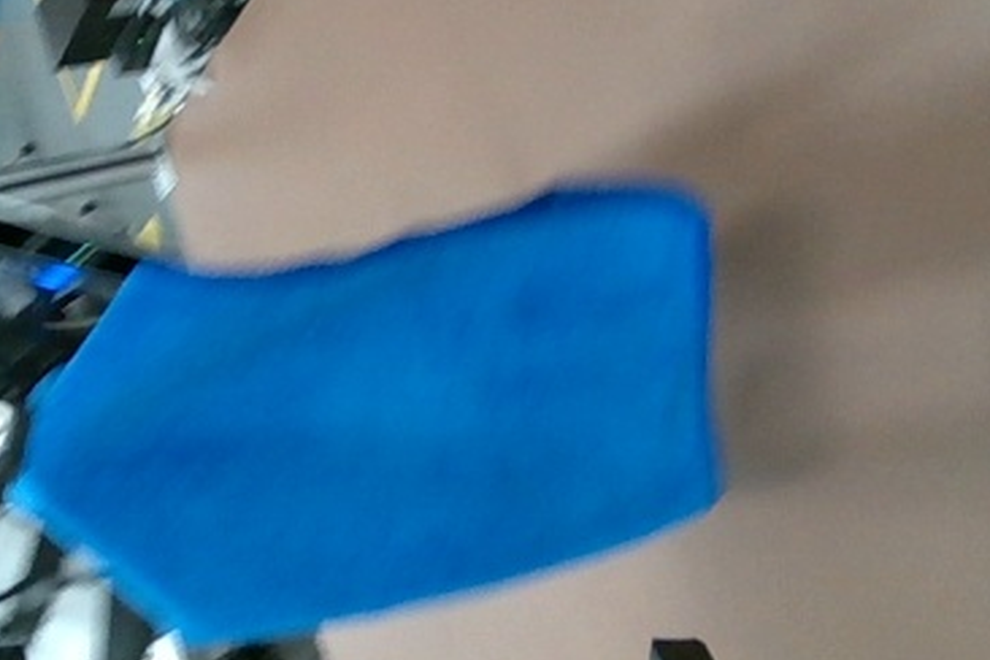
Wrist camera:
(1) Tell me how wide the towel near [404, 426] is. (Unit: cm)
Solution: 11.4 cm
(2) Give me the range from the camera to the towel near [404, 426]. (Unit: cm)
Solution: 33.2 cm
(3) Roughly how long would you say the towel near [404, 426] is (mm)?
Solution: 236 mm
